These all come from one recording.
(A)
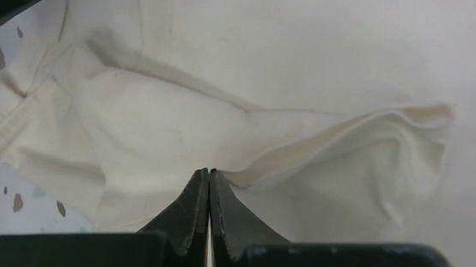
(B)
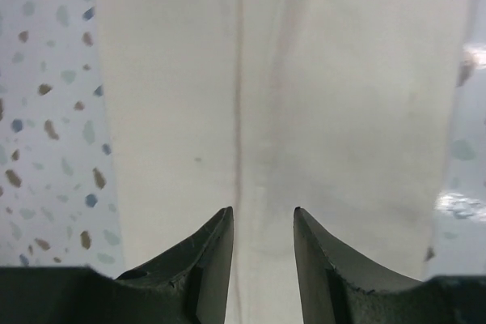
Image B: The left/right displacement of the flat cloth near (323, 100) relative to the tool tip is 0.040 metres to the right.
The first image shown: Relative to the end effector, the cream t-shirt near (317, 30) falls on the right.
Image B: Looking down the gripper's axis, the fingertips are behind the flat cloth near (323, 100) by 0.092 metres.
